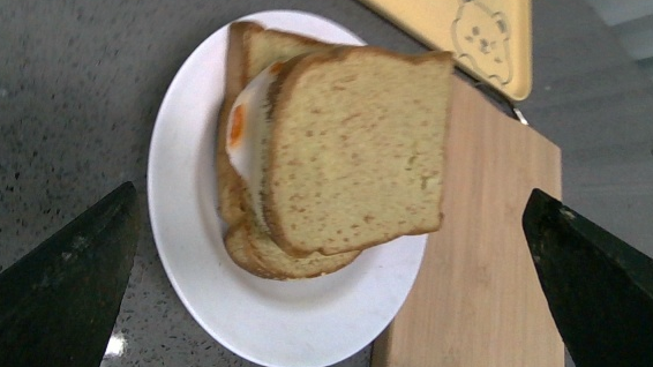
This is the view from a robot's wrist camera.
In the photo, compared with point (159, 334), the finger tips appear higher.
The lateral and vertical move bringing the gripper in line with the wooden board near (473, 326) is 134 mm to the right and 242 mm down.
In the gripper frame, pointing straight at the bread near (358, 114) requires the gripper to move down.
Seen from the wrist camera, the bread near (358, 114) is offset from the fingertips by 28 mm to the right.
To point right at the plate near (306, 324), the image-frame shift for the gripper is down.
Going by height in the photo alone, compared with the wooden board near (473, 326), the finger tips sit higher.
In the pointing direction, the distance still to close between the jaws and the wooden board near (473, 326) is 146 mm.
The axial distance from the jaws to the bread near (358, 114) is 126 mm.
